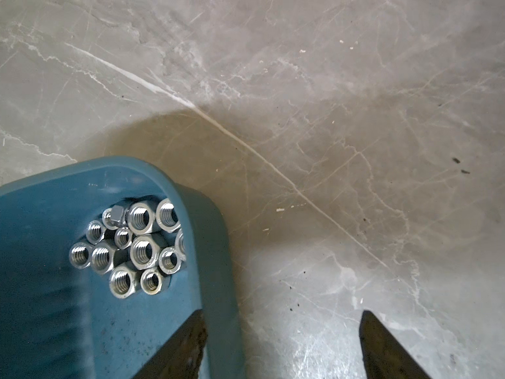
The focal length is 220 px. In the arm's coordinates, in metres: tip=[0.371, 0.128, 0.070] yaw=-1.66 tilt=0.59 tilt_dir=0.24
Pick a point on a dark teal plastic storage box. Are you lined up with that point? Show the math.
Dark teal plastic storage box: pixel (27, 322)
Spot straight below the gripper: (296, 281)
Offset right in the image ≈ -0.209 m
Offset up in the image ≈ -0.036 m
Image right, in the arm's axes = (cos(yaw), sin(yaw)) = (cos(-1.66), sin(-1.66)) = (-0.089, -0.996)
Image up, in the arm's axes = (-sin(yaw), cos(yaw)) = (0.996, -0.089)
Move = offset right × image right + offset up × image up = -0.209 × (-0.089, -0.996) + (-0.036) × (0.996, -0.089) = (-0.017, 0.211) m
New position = tip + move = (0.371, 0.128) + (-0.017, 0.211) = (0.354, 0.339) m
Distance to move = √((-0.017)² + 0.211²) = 0.212 m
Lined up (within 0.02 m)? 0.212 ≥ 0.02, so no
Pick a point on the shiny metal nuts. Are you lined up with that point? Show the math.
Shiny metal nuts: pixel (144, 251)
Spot straight below the gripper: (296, 281)
Offset right in the image ≈ -0.121 m
Offset up in the image ≈ 0.016 m
Image right, in the arm's axes = (cos(yaw), sin(yaw)) = (cos(-1.66), sin(-1.66)) = (-0.089, -0.996)
Image up, in the arm's axes = (-sin(yaw), cos(yaw)) = (0.996, -0.089)
Move = offset right × image right + offset up × image up = -0.121 × (-0.089, -0.996) + 0.016 × (0.996, -0.089) = (0.027, 0.119) m
New position = tip + move = (0.371, 0.128) + (0.027, 0.119) = (0.398, 0.247) m
Distance to move = √(0.027² + 0.119²) = 0.122 m
Lined up (within 0.02 m)? 0.122 ≥ 0.02, so no
